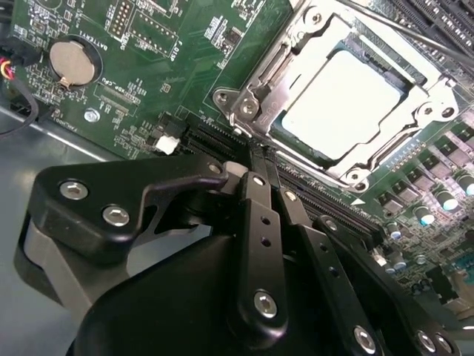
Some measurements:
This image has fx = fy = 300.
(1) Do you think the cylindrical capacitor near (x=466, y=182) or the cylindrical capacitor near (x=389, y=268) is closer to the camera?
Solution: cylindrical capacitor near (x=466, y=182)
